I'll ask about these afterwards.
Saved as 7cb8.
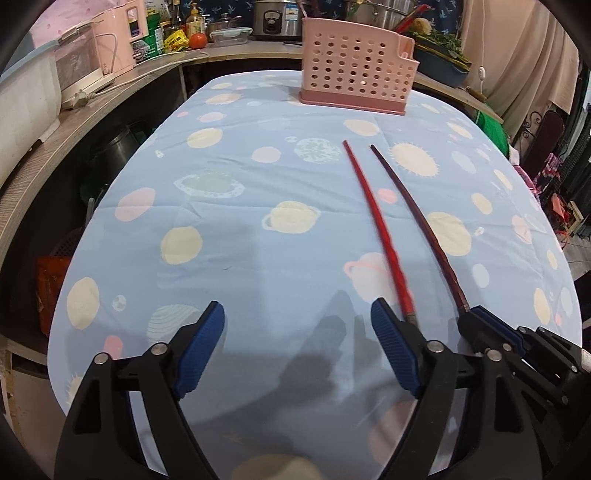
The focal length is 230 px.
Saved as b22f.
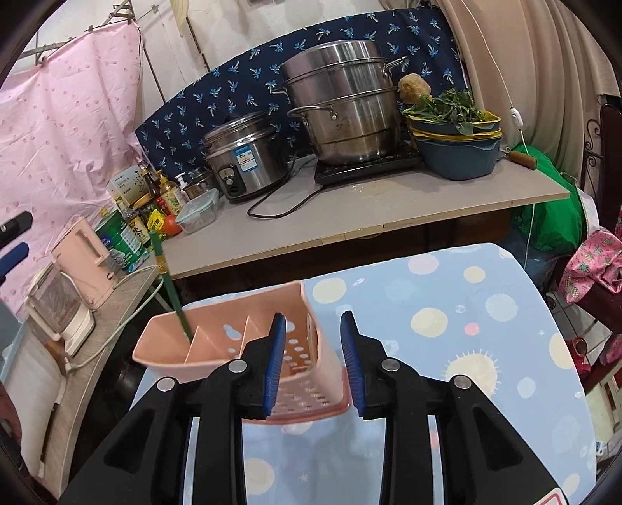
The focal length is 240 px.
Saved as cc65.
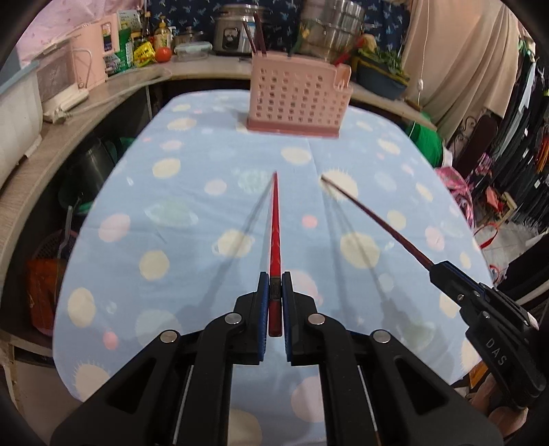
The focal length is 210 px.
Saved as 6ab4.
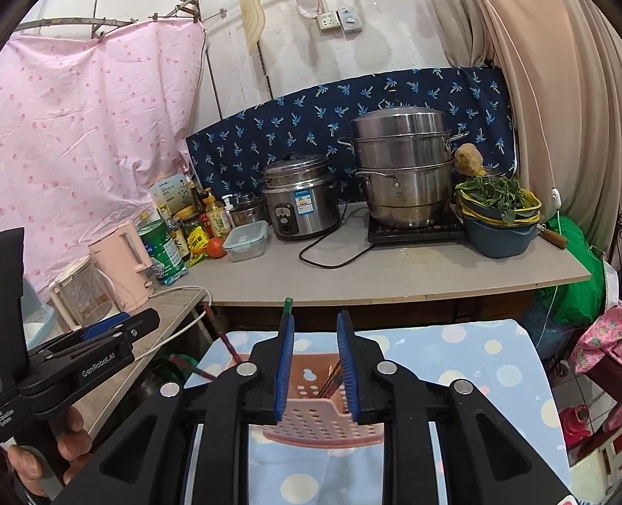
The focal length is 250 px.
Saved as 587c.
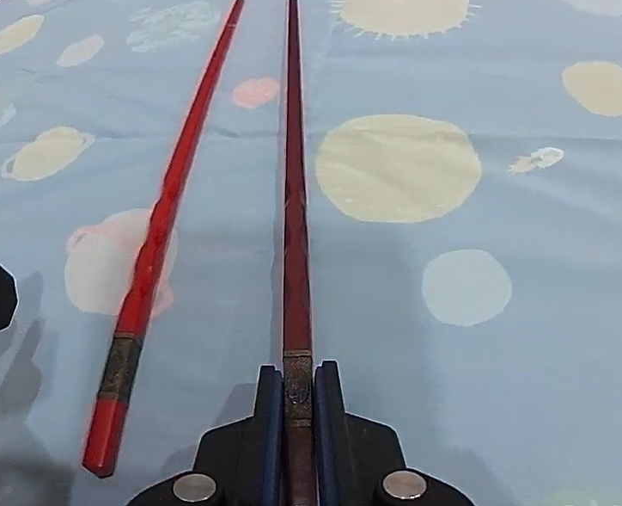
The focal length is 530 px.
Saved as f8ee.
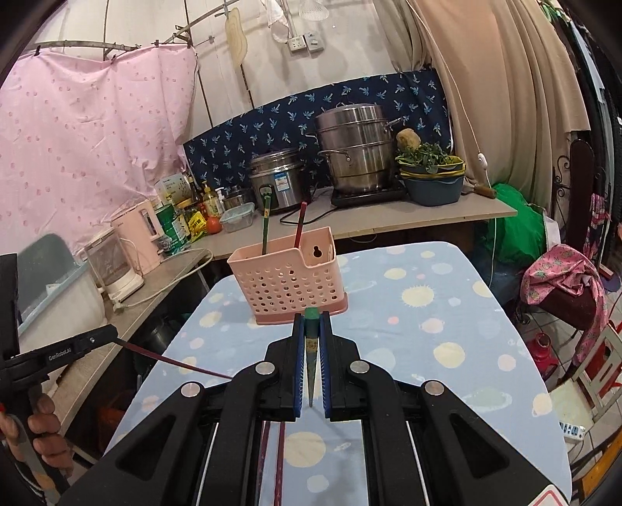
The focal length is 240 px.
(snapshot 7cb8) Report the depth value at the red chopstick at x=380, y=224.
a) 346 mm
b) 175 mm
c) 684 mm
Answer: b
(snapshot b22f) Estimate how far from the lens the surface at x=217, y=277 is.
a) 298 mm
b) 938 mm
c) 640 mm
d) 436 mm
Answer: c
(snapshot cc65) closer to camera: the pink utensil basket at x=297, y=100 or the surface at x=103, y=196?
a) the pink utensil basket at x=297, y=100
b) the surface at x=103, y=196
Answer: b
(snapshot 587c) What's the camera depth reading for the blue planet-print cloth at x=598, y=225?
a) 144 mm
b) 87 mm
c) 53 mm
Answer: a
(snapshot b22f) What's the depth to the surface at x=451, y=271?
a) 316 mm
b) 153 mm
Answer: a
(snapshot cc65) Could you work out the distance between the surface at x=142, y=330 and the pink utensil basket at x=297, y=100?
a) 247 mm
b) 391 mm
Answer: b
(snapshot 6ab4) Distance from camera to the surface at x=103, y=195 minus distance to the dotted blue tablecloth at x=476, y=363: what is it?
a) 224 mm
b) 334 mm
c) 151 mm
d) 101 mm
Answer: b
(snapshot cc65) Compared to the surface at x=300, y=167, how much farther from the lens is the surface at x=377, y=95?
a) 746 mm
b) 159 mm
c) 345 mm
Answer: c
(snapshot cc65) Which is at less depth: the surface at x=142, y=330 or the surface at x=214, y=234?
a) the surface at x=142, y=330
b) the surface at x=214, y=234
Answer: a
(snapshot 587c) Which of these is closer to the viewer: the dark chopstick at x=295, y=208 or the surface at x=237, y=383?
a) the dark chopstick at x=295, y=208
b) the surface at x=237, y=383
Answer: b
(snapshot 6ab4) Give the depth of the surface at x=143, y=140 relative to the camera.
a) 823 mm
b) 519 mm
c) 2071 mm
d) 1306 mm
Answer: a
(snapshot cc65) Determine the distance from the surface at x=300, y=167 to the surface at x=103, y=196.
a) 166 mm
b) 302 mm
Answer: b
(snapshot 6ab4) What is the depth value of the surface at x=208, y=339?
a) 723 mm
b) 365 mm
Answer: a
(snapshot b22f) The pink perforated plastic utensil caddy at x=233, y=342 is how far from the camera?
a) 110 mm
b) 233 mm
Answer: b
